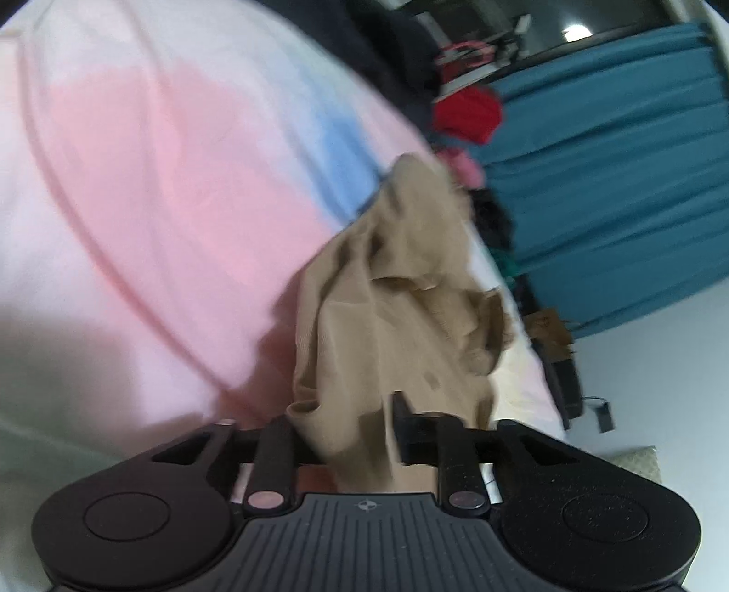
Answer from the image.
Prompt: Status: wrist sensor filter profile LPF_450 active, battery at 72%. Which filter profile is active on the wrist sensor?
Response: The active filter profile is LPF_450.

Prompt: Using depth, how far is the point at (522,172) from the point at (574,475)?
Response: 171.6 cm

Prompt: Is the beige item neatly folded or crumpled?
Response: Crumpled

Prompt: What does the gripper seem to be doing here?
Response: Picking up or handling a cloth

Prompt: Is the bed at (149,182) less than 4.6 cm from the camera?
Response: no

Prompt: How far is the point at (355,130) from me, looking through this camera?
Response: 33.3 cm

Prompt: Estimate the distance from the camera to the point at (574,475).
Response: 5.8 cm

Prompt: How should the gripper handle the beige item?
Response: Grip it gently and avoid snagging it

